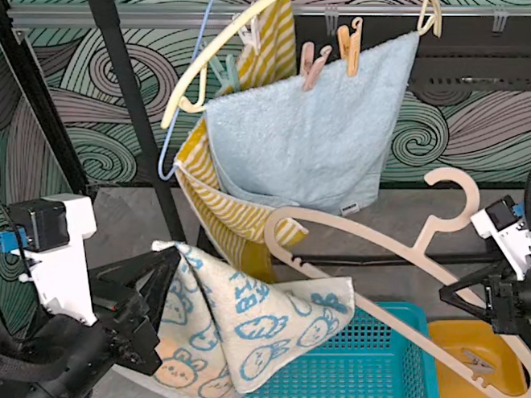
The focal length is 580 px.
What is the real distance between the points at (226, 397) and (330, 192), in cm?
32.6
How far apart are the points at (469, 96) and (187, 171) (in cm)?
67.8
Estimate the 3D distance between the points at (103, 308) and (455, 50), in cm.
75.5
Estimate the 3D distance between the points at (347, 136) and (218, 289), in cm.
31.9
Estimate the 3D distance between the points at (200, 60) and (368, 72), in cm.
23.3
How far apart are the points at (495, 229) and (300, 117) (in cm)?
26.4
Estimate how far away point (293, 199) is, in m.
0.816
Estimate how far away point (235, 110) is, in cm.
61.8
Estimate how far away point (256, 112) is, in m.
0.640
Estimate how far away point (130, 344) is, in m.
0.426
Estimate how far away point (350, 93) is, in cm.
72.1
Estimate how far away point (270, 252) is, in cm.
82.6
